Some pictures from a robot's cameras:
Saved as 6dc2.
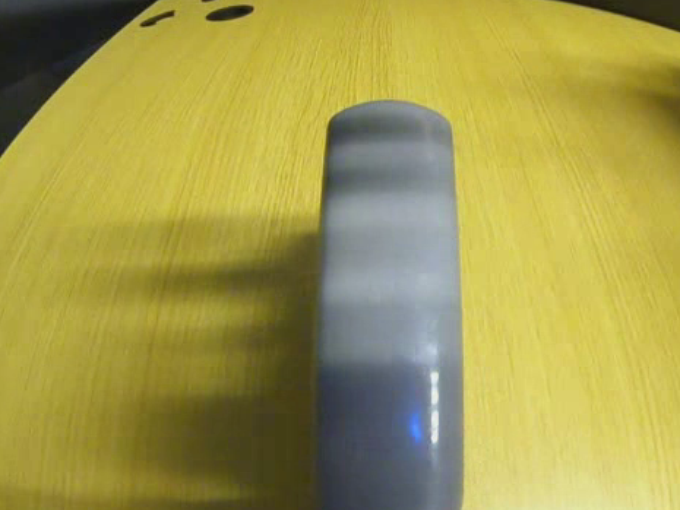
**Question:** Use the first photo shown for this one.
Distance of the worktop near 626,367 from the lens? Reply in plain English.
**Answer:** The range from the camera to the worktop near 626,367 is 17.6 cm.

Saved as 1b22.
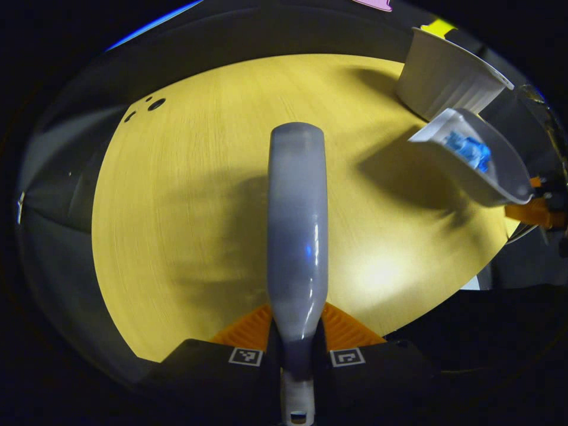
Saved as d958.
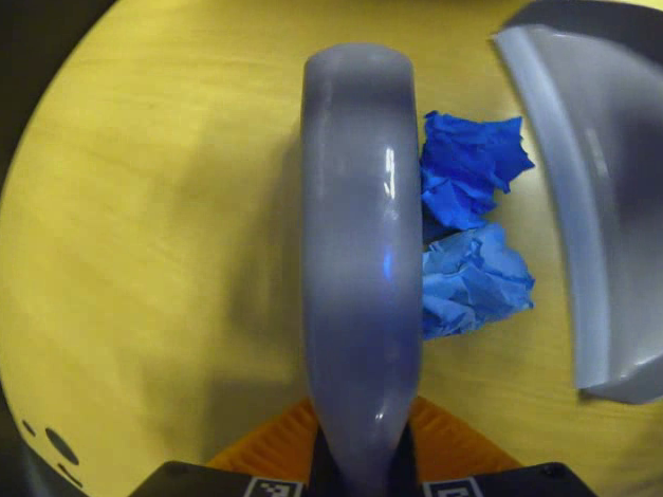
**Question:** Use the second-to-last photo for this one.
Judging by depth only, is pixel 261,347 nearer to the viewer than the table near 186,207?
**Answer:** Yes

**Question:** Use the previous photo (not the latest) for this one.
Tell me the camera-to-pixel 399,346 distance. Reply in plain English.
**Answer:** Relative to the camera, pixel 399,346 sits at a depth of 5.5 cm.

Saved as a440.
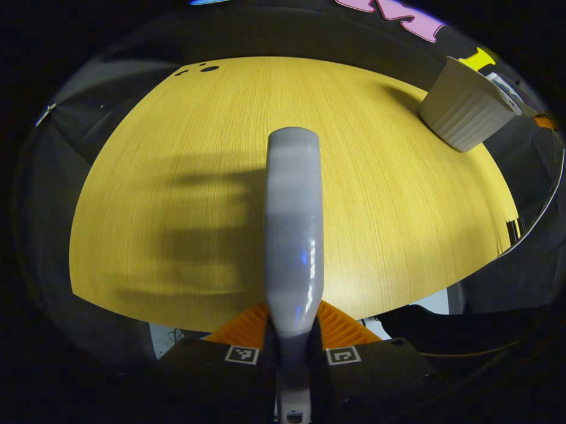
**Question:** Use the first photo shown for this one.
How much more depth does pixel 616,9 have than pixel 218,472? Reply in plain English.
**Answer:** The additional distance from the camera to pixel 616,9, beyond pixel 218,472, is 28.6 cm.

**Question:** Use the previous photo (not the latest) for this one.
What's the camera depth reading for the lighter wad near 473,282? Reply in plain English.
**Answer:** The depth of the lighter wad near 473,282 is 11.8 cm.

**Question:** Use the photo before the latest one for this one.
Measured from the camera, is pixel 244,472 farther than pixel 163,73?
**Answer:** No

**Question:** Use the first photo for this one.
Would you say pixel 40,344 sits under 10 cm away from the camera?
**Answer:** No

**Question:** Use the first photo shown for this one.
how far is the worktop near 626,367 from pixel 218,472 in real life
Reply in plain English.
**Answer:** The worktop near 626,367 lies at a distance from pixel 218,472 of about 18.4 cm.

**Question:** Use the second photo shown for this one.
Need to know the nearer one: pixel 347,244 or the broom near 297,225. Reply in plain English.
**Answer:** Between the broom near 297,225 and pixel 347,244, the nearer to the camera turns out to be the broom near 297,225.

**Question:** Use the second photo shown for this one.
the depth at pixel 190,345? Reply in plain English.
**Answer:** From the lens, pixel 190,345 is about 6.2 cm away.

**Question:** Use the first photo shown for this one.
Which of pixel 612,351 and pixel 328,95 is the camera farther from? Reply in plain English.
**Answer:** As for pixel 612,351 and pixel 328,95, the farther away is pixel 328,95.

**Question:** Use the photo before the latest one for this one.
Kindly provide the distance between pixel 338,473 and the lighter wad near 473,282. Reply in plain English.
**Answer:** Going straight from pixel 338,473 to the lighter wad near 473,282 covers 9.4 cm.

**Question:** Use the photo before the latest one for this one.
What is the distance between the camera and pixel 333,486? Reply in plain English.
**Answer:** The range from the camera to pixel 333,486 is 8.1 cm.

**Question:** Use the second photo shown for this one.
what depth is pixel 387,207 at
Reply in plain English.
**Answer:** The camera sees pixel 387,207 at a depth of 20.3 cm.

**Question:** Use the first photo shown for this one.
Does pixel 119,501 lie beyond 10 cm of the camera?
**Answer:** Yes

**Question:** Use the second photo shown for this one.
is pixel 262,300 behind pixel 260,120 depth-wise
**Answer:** No

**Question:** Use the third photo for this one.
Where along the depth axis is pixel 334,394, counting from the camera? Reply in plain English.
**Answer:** Seen from the camera, pixel 334,394 lies at a depth of 9.9 cm.

